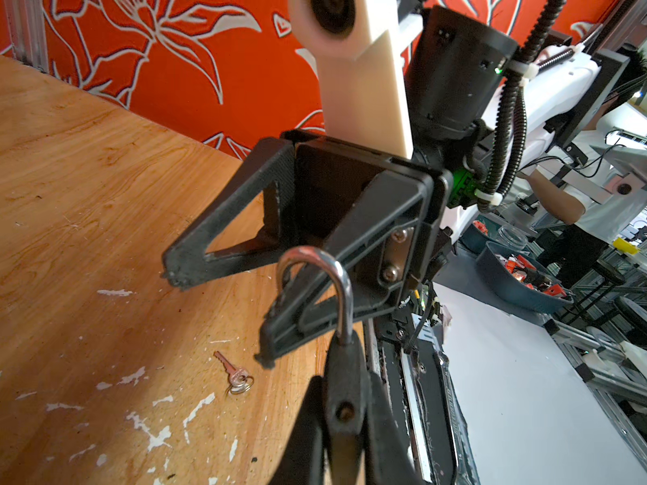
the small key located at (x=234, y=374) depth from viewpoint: 28.3cm
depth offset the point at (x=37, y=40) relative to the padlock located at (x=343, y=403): 49.3cm
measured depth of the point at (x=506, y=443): 35.4cm
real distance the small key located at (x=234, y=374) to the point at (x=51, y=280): 19.5cm
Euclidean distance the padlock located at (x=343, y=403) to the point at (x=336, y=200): 9.4cm
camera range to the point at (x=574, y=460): 37.9cm
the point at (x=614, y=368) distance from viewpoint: 58.9cm
